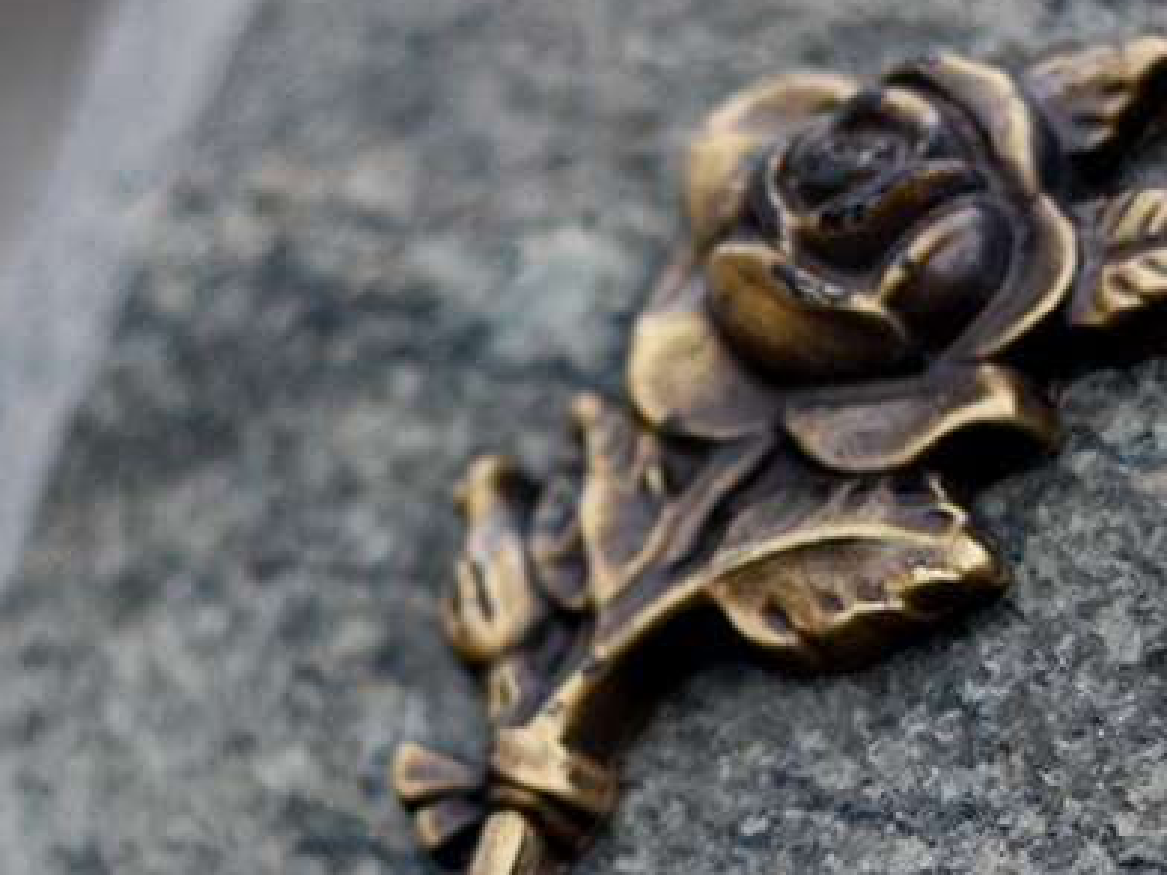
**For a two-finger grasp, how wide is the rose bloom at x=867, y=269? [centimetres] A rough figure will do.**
I'd estimate 3 cm.

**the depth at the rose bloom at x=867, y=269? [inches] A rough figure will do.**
Around 8 in.

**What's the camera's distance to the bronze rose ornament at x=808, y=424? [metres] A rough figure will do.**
Around 0.21 m.

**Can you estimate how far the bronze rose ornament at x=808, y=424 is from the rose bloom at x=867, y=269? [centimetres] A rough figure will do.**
About 1 cm, straight-line.

